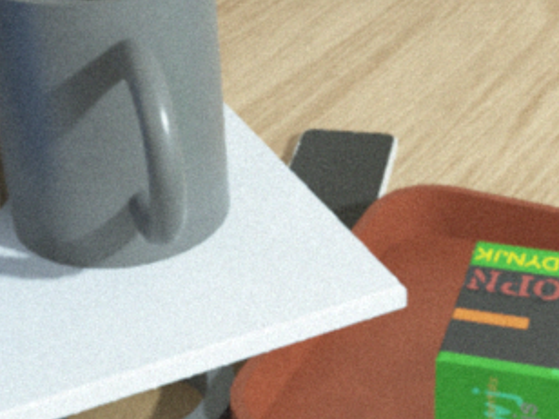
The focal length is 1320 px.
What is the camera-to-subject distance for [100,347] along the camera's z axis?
371 mm

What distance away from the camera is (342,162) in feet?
2.923

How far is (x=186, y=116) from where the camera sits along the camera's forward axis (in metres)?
0.388

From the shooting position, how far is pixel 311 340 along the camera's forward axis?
72.4cm

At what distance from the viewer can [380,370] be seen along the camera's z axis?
70.8 cm

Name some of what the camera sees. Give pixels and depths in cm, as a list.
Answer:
- mug (86,95): 37.2 cm
